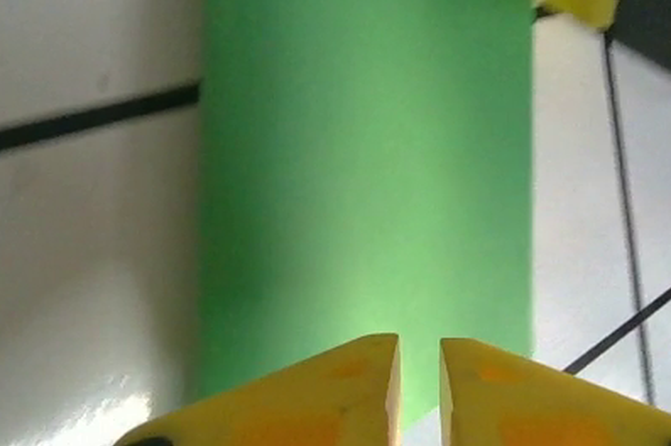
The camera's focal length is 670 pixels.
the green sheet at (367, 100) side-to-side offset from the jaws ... left by 10 mm
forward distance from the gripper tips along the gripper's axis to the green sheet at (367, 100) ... 59 mm
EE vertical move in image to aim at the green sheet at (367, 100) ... up
